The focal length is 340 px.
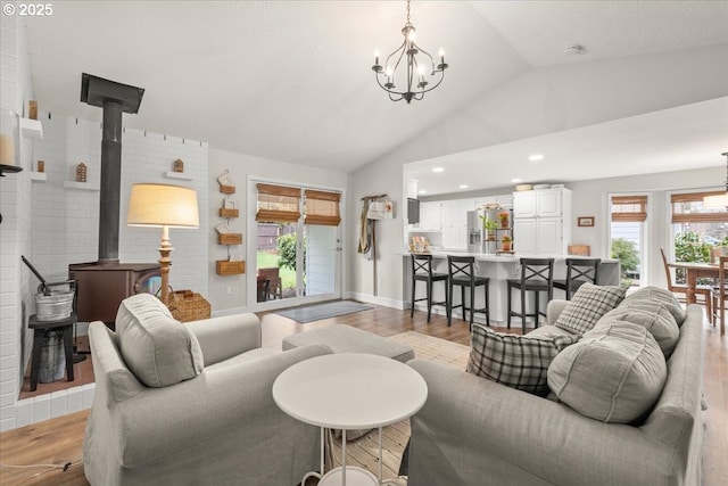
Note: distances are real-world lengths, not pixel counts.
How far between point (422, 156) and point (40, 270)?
4.64m

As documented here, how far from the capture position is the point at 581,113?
11.6 feet

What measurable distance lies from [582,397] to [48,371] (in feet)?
10.2

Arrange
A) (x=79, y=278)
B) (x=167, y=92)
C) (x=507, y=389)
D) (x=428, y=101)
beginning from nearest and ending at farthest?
(x=507, y=389), (x=79, y=278), (x=167, y=92), (x=428, y=101)

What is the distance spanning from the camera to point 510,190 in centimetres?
741

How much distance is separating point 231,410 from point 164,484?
1.00 ft

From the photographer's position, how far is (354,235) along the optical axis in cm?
626

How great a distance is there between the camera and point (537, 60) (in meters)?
3.65

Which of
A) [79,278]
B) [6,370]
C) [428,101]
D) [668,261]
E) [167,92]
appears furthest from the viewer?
[668,261]

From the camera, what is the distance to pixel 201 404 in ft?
4.03

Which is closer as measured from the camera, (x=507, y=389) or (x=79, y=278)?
(x=507, y=389)

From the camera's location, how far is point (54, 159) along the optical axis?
3365 mm

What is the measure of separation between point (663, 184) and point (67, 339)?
8.25m

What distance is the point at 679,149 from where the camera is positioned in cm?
443

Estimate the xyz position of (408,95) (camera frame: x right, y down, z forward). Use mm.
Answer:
(354, -1166, 2678)

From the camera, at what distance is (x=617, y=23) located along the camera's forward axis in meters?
2.74

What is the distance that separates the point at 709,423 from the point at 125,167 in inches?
214

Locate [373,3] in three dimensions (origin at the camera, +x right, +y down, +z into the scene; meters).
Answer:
(0.08, -2.01, 2.86)

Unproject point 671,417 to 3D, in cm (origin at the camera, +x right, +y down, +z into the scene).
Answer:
(78, 44, 86)

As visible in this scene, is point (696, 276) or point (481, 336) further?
point (696, 276)

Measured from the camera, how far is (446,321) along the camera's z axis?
4.54 meters

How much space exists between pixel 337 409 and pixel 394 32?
10.8ft

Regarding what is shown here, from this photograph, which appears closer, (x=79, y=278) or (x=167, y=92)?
(x=79, y=278)
